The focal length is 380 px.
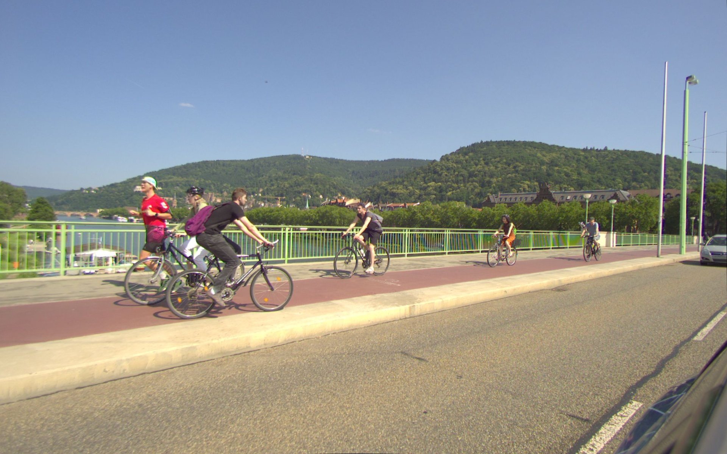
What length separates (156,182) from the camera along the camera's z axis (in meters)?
6.22

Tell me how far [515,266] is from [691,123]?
66.9ft

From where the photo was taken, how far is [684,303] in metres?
7.82

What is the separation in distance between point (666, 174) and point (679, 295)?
46.8ft

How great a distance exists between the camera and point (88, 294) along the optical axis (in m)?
5.93

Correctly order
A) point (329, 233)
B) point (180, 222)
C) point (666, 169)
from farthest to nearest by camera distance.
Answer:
point (666, 169) > point (329, 233) > point (180, 222)

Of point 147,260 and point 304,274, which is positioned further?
point 304,274

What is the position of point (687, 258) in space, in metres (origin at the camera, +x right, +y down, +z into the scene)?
(17.96, 1.90, 20.52)

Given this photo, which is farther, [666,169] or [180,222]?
[666,169]

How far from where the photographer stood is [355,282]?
7.98m

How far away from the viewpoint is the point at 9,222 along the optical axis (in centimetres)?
692

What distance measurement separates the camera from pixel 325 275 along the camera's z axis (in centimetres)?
881

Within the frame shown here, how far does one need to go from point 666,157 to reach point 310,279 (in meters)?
20.9

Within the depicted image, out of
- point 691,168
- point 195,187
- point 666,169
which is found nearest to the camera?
point 195,187

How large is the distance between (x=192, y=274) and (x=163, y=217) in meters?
1.83

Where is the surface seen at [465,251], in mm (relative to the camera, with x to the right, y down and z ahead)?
(4617, 1177, 16320)

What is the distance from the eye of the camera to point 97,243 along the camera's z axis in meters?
7.79

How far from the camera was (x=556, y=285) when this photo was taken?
9.83m

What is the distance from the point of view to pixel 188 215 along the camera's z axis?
483cm

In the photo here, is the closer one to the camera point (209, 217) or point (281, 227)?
point (209, 217)

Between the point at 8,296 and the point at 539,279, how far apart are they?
10645 millimetres

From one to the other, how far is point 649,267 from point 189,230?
17774 mm

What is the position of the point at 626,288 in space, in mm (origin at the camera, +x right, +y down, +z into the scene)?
(7025, 1654, 9853)
